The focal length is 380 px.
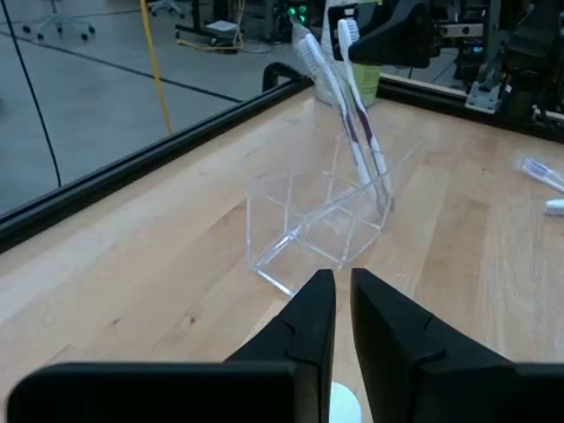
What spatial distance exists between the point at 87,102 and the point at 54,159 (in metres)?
0.975

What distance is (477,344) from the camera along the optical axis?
61 millimetres

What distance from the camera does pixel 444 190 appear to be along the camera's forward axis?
0.441 meters

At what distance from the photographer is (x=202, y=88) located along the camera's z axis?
3209mm

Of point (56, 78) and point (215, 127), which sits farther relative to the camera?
point (56, 78)

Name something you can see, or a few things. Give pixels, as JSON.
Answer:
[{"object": "small clear plastic tray", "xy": [319, 223]}]

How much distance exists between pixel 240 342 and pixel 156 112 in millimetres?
2787

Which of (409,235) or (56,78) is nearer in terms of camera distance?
(409,235)

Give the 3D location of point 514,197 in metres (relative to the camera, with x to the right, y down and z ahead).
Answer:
(0.279, -0.016, 0.439)

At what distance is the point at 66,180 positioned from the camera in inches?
78.42

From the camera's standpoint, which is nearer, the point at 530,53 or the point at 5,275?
the point at 5,275

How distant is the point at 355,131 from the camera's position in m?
0.352

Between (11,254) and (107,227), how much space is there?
71 mm

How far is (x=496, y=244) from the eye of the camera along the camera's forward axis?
36.1 cm

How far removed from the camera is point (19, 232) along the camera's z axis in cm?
32.2

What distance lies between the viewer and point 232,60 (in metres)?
3.966

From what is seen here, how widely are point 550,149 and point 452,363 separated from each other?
65.1cm

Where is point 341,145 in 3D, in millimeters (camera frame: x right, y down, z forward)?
(82, -91, 519)
